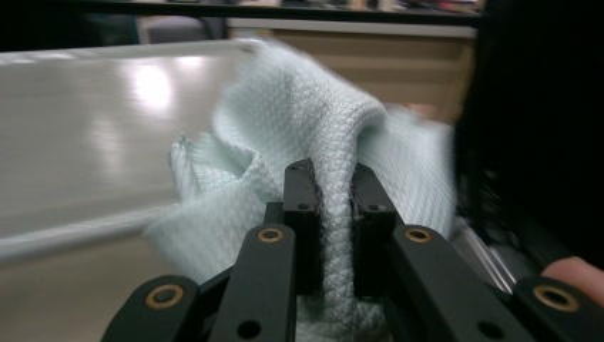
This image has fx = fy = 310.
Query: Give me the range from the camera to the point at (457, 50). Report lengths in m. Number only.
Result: 1.537
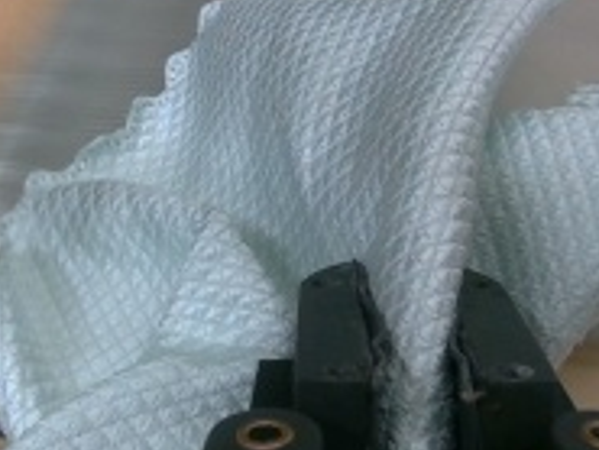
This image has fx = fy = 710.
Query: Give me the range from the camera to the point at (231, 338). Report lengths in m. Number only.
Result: 0.103
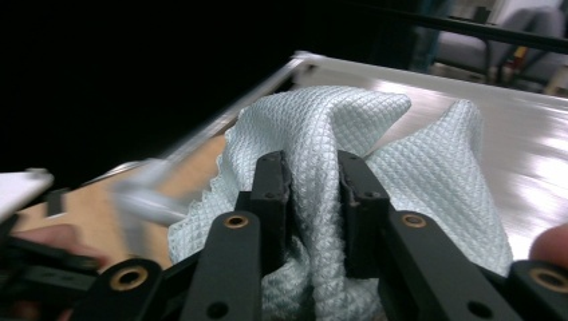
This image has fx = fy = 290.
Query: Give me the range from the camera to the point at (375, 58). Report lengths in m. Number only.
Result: 1.408
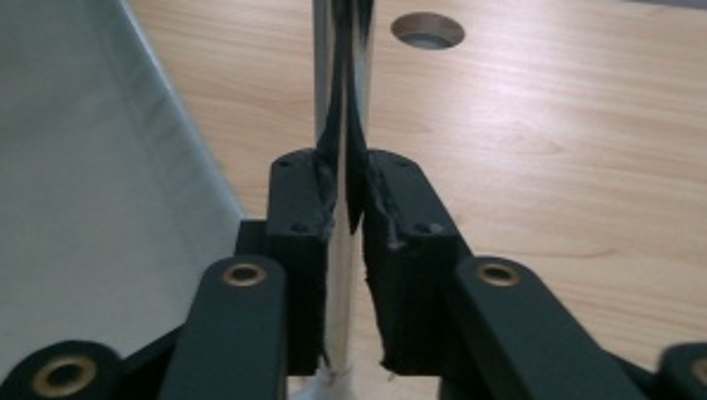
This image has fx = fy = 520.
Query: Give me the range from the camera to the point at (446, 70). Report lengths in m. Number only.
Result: 0.321
